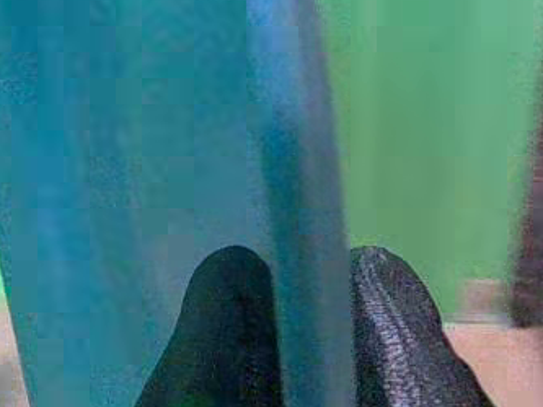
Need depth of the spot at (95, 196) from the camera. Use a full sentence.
The camera is separated from the spot at (95, 196) by 0.183 m.
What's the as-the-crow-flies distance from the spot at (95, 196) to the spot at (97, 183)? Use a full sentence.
The spot at (97, 183) lies at a distance from the spot at (95, 196) of about 0.004 m.
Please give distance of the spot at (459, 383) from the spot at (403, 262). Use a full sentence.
The actual distance between the spot at (459, 383) and the spot at (403, 262) is close to 0.021 m.
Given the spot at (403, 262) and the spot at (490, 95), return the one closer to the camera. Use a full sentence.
Of the spot at (490, 95) and the spot at (403, 262), the one nearer the lens is the spot at (403, 262).
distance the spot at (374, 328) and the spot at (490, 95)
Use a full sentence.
Measured in 3D, the distance from the spot at (374, 328) to the spot at (490, 95) is 0.283 m.
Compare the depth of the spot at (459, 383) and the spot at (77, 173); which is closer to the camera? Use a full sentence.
Between the spot at (459, 383) and the spot at (77, 173), the one more in the foreground is the spot at (459, 383).
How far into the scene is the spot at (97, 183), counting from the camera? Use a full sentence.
From where the picture was taken, the spot at (97, 183) is about 0.182 m away.
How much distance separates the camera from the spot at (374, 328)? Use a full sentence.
The spot at (374, 328) lies at roughly 0.071 m from the camera.
